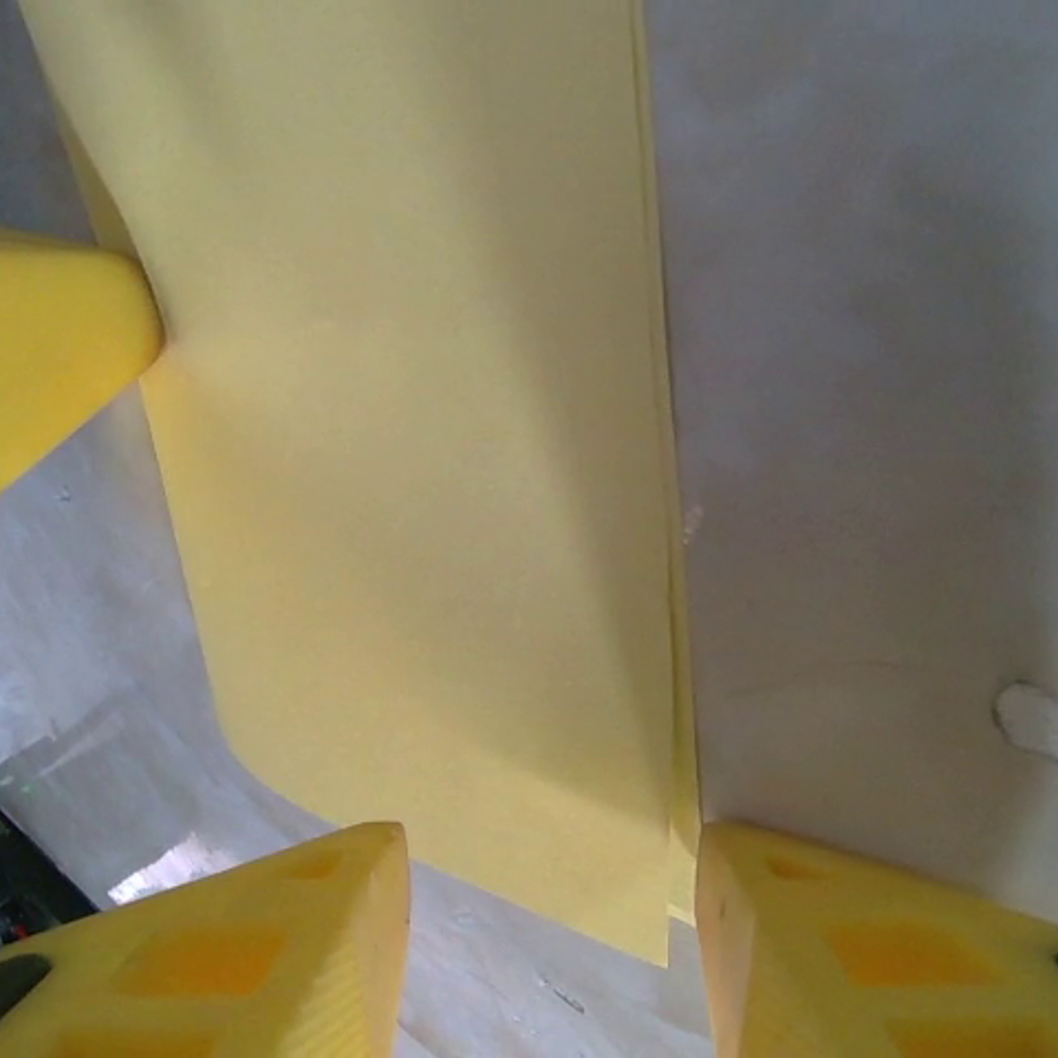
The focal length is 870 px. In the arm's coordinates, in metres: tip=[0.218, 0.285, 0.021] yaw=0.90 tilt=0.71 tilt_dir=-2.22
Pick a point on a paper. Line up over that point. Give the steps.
Paper: pixel (397, 441)
Spot straight below the gripper: (612, 813)
Offset right in the picture ≈ -0.033 m
Offset up in the picture ≈ 0.038 m
Picture right, in the arm's axes = (cos(yaw), sin(yaw)) = (cos(0.90), sin(0.90)) = (0.622, 0.783)
Picture up, in the arm's axes = (-sin(yaw), cos(yaw)) = (-0.783, 0.622)
Move = offset right * picture right + offset up * picture up = -0.033 * (0.622, 0.783) + 0.038 * (-0.783, 0.622) = (-0.050, -0.002) m
Target = tip + move = (0.218, 0.285) + (-0.050, -0.002) = (0.168, 0.283) m
Length of the move = sqrt((-0.050)^2 + (-0.002)^2) = 0.050 m
Lined up already (within 0.02 m)? 0.050 >= 0.02, so no
